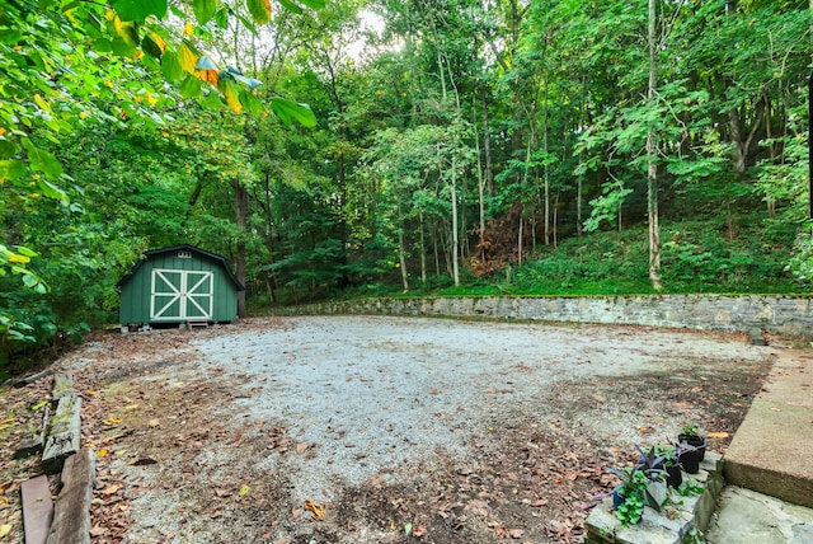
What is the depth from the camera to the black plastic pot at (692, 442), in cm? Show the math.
Edges: (678, 434), (704, 457)
True size parallel to the image plane ≈ 20.3 cm
Size in the image = √((704 - 678)² + (457 - 434)²) = 35 px
Focal length ≈ 340 px
Distance from the camera = focal length · true size / size in the image = 340 · 20.3 / 35 = 197.2 cm
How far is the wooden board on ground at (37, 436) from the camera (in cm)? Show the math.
Edges: (49, 406), (14, 458)
True size parallel to the image plane ≈ 46.5 cm
Size in the image = √((49 - 14)² + (458 - 406)²) = 63 px
Distance from the camera = focal length · true size / size in the image = 340 · 46.5 / 63 = 251.0 cm
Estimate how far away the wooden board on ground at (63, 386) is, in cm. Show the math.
Edges: (58, 372), (58, 400)
True size parallel to the image plane ≈ 30.6 cm
Size in the image = 400 - 372 = 28 px
Distance from the camera = focal length · true size / size in the image = 340 · 30.6 / 28 = 371.6 cm
